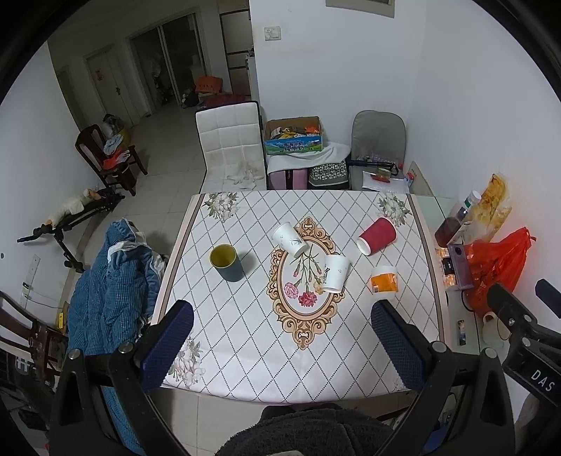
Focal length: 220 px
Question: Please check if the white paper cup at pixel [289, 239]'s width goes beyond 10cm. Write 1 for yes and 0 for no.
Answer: 0

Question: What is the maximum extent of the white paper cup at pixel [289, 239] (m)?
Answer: 0.099m

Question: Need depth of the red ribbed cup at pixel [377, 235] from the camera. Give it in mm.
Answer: 572mm

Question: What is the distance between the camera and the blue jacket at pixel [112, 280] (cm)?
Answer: 79.9cm

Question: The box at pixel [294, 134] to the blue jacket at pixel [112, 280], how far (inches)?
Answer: 51.2in

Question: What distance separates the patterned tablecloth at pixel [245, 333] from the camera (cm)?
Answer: 50.7cm

